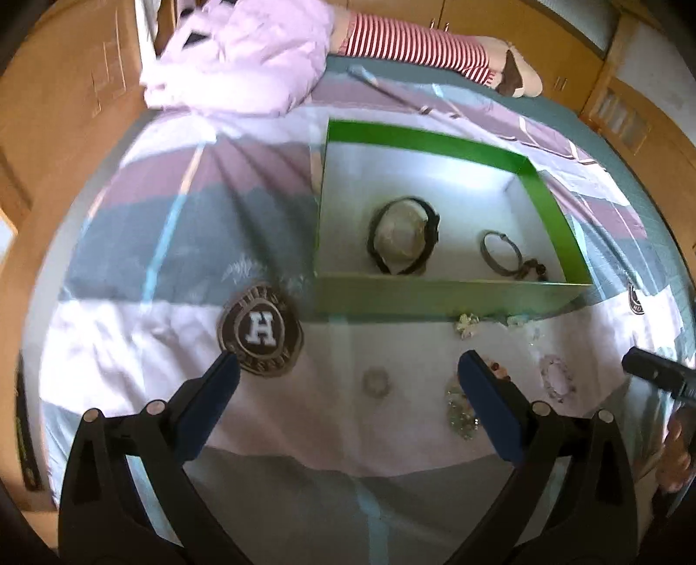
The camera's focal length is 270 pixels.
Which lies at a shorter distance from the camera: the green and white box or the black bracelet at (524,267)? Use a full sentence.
In the comparison between the green and white box and the black bracelet at (524,267), the closer to the camera is the black bracelet.
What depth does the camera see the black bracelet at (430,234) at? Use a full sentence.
The camera depth at the black bracelet at (430,234) is 237 mm.
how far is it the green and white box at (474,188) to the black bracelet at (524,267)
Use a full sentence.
The estimated distance from the black bracelet at (524,267) to the green and white box at (474,188) is 135 mm.
